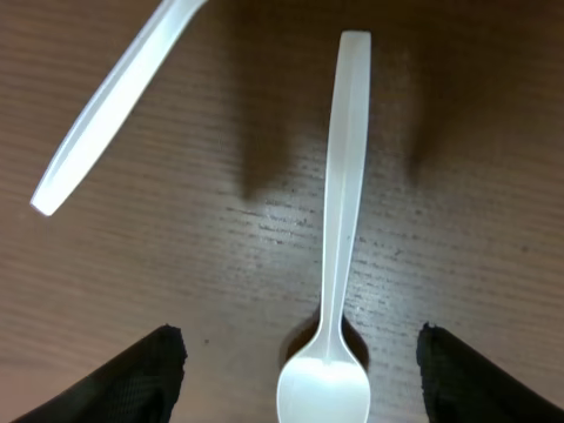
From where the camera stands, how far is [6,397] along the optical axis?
20.1cm

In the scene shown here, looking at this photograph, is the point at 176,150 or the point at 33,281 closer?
the point at 176,150

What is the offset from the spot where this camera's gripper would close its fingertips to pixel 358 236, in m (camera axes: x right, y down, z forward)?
(0.023, -0.025, 0.032)

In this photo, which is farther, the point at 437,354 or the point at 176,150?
the point at 176,150

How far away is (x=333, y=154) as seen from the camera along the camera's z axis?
0.115 meters

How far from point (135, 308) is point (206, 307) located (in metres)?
0.031

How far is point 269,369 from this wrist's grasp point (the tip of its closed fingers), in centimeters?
7.5

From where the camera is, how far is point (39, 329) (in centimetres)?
17.4

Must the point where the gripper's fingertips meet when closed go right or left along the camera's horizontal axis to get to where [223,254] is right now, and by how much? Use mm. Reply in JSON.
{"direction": "left", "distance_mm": 24}

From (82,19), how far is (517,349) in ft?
0.598

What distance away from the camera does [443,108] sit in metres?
0.106

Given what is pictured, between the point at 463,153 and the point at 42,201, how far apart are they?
0.145 metres

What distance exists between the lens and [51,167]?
0.442ft

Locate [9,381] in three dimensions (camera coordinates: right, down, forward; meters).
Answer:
(-0.136, 0.085, 0.195)

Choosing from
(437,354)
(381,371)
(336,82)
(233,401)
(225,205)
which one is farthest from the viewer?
(233,401)

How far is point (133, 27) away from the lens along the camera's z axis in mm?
110

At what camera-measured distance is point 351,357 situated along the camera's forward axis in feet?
0.479

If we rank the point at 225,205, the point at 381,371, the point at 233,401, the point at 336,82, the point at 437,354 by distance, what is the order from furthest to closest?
the point at 233,401, the point at 381,371, the point at 225,205, the point at 336,82, the point at 437,354

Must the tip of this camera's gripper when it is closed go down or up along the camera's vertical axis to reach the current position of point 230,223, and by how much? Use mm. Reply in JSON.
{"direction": "up", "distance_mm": 30}

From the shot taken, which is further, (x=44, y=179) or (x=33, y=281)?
(x=33, y=281)

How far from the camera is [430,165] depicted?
4.46 inches

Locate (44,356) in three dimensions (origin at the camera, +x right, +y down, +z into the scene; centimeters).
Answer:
(-11.2, 6.8, 18.2)

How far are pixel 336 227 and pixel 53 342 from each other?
143 millimetres

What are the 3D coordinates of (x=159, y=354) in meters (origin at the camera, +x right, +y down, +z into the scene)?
(-0.026, 0.030, 0.081)

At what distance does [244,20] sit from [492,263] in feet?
0.355

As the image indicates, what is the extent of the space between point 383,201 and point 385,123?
0.025 metres

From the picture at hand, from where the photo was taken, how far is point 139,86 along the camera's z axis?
0.117 metres
